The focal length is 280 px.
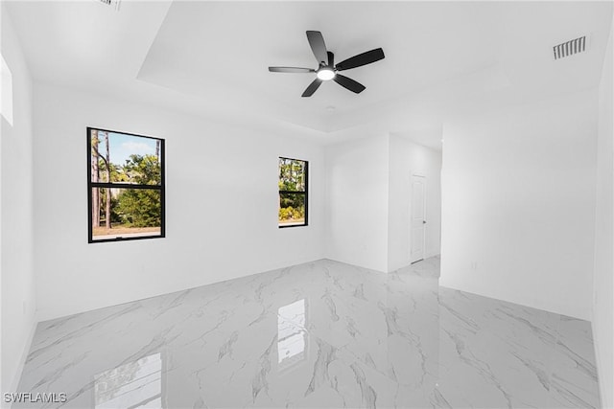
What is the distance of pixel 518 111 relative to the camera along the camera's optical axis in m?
3.64

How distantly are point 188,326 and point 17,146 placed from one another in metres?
2.21

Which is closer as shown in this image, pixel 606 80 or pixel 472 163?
pixel 606 80

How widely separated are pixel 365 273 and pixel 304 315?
2.15 metres

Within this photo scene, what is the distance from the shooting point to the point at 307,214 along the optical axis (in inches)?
235

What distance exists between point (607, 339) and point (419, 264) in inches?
154

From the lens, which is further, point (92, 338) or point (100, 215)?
point (100, 215)

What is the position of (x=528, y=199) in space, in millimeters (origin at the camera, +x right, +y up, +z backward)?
(2865, 62, -3576)

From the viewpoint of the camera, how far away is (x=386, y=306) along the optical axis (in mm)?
3498

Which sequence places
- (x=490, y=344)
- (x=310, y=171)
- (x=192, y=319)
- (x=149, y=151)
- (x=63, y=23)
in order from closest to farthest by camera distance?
(x=63, y=23), (x=490, y=344), (x=192, y=319), (x=149, y=151), (x=310, y=171)

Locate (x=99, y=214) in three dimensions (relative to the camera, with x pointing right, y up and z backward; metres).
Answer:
(-2.62, -0.12, -3.48)

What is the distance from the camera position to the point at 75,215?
3260 millimetres

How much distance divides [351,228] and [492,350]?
136 inches

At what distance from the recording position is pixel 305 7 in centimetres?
231

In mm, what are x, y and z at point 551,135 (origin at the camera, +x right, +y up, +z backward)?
(3020, 854, -3414)

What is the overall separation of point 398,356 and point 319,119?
12.9 feet

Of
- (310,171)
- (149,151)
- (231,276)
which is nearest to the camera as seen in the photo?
(149,151)

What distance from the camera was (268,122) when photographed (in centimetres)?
448

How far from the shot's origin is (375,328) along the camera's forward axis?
2889 millimetres

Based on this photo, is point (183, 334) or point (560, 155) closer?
point (183, 334)

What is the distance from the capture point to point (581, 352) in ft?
8.03

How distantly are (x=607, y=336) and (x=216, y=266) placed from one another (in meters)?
4.38

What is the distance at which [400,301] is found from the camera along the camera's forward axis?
12.0 ft
